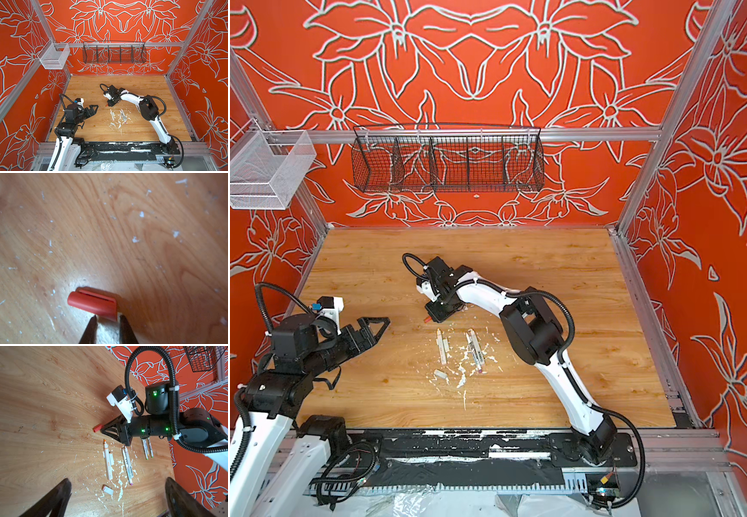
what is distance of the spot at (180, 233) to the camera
8.5cm.
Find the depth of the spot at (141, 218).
8.8cm.
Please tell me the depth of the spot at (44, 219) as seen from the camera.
10.3cm.
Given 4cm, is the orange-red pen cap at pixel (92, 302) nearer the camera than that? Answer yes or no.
No.
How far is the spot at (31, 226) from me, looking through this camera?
10.6cm.
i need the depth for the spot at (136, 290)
9.4cm.
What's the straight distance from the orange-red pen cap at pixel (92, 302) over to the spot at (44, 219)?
8.1cm.
